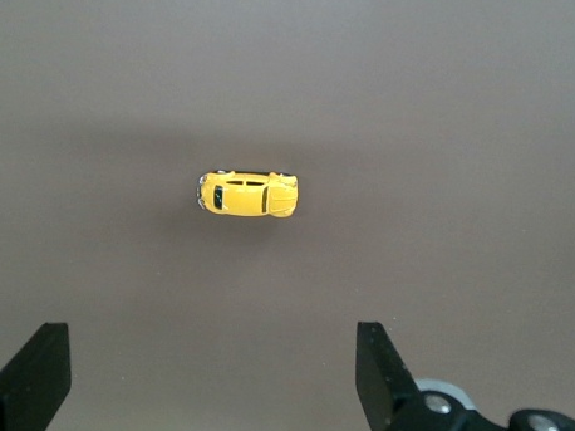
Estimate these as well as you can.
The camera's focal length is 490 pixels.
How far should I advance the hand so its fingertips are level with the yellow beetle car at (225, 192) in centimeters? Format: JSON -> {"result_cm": 35.5}
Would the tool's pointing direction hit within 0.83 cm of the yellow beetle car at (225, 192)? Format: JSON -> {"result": false}
